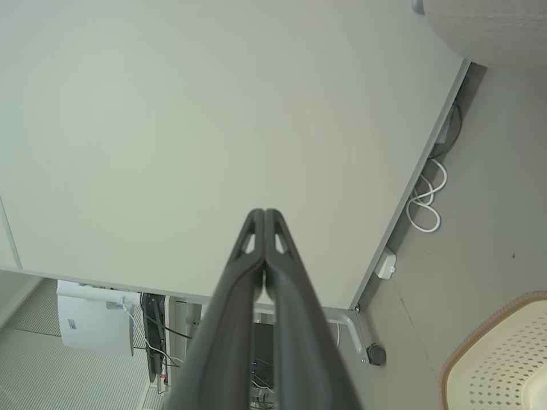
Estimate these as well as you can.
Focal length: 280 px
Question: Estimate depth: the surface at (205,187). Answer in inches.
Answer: 30.0 inches.

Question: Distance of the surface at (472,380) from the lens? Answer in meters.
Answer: 0.444 meters.

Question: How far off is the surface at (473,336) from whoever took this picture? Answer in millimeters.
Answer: 404 millimeters.

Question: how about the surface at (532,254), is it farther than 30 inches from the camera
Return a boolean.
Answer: False

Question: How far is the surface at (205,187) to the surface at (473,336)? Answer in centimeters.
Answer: 64.7 centimeters.

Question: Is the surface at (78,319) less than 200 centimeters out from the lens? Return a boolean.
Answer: True

